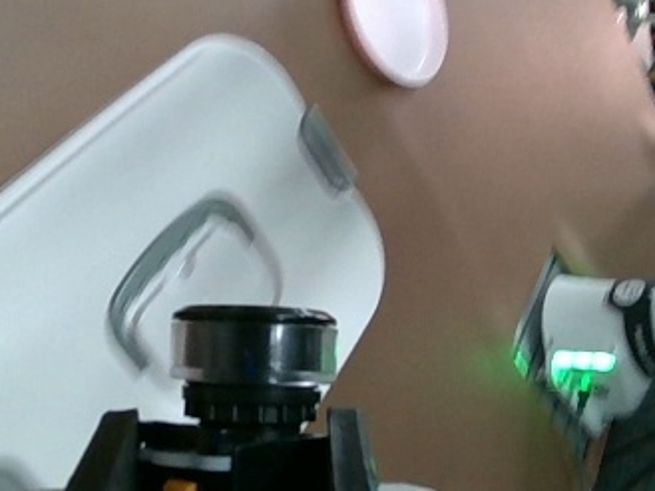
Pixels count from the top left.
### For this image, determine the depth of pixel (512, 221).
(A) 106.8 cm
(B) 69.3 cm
(A) 106.8 cm

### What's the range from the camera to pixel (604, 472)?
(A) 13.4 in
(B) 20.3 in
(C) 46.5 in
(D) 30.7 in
(C) 46.5 in

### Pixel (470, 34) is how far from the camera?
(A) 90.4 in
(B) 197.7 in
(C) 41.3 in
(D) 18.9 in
(C) 41.3 in

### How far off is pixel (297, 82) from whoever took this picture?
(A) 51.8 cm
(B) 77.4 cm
(B) 77.4 cm

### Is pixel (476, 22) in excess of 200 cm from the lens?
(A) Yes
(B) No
(B) No

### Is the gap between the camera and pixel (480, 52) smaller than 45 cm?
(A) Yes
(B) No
(B) No

